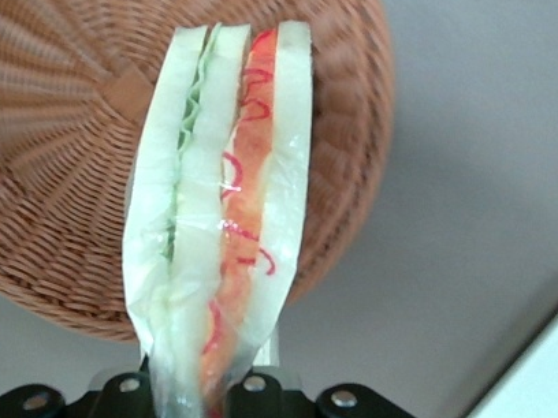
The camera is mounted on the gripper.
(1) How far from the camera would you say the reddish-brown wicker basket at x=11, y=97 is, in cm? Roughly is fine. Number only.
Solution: 32
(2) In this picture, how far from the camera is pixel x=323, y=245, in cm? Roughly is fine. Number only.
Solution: 28
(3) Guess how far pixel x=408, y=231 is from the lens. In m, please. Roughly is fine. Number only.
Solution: 0.34
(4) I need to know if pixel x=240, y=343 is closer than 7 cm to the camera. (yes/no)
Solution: no
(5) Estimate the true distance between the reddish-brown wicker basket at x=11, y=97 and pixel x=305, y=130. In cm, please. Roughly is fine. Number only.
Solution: 25
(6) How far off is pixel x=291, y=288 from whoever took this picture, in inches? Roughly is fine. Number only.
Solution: 12
